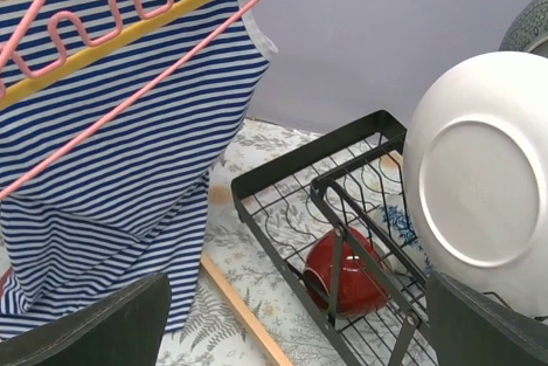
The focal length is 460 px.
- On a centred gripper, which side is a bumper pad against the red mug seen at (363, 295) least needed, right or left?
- left
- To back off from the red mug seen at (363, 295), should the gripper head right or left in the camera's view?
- left
